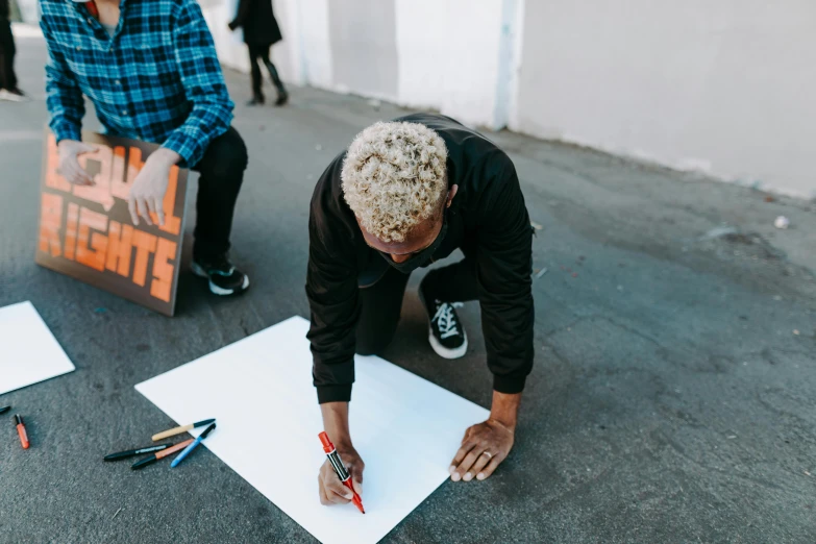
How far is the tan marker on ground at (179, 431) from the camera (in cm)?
155.4
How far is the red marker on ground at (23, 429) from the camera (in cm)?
155.6
